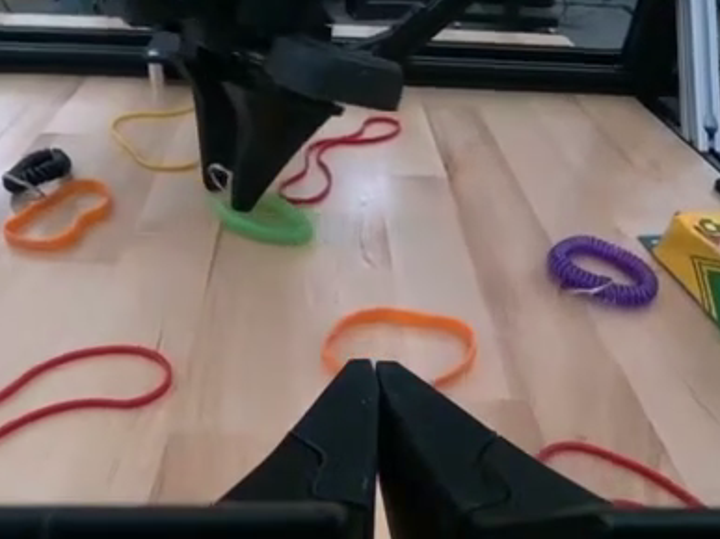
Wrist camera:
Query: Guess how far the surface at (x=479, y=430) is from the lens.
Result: 7.6cm
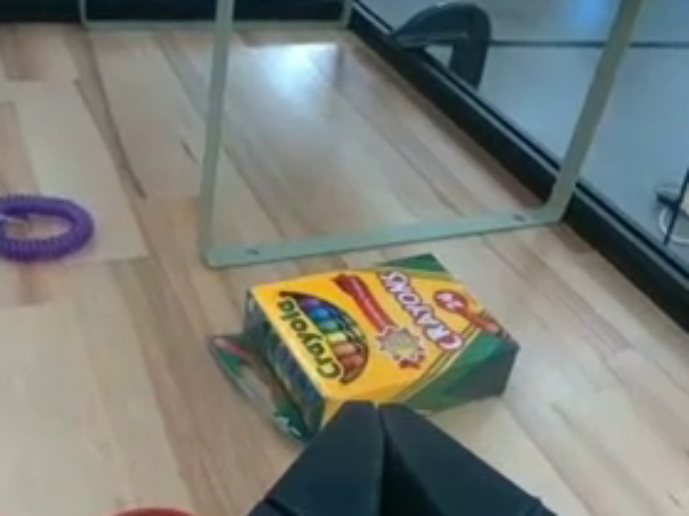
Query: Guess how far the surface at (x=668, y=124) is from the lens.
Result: 297.0cm
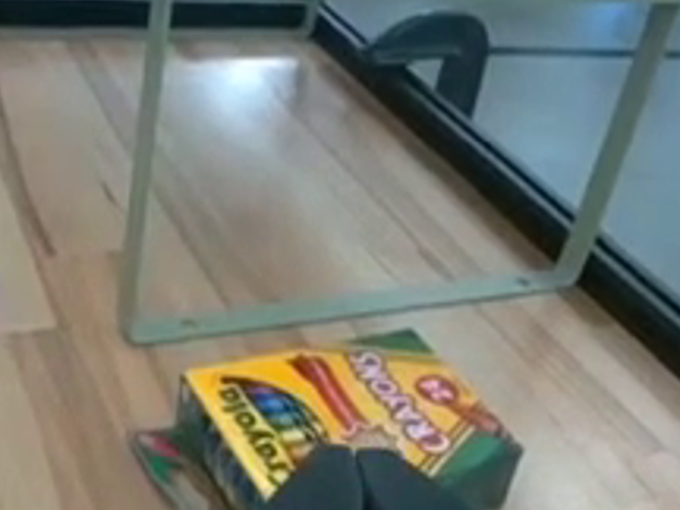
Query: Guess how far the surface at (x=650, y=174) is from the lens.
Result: 280.4cm
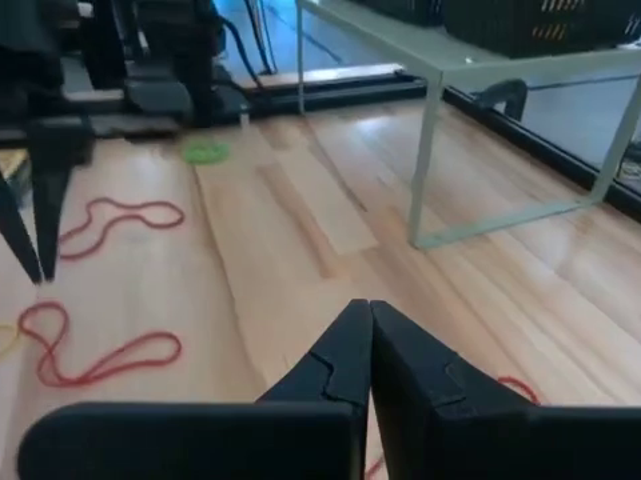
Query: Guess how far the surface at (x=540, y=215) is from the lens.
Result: 41.7cm
